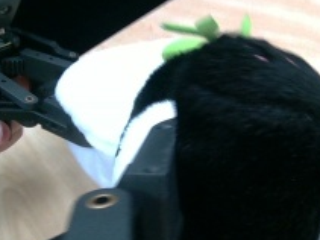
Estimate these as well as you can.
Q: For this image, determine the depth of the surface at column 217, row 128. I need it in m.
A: Estimated at 0.077m.
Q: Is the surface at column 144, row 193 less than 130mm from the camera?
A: yes
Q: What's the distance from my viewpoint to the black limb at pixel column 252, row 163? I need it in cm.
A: It's about 7.5cm away.
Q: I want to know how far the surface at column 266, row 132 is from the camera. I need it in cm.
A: Roughly 7.2cm from the viewpoint.
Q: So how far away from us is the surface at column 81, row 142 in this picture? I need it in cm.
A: The depth is 22.7cm.
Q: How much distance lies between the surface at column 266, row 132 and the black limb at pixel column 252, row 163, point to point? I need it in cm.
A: ~0.8cm
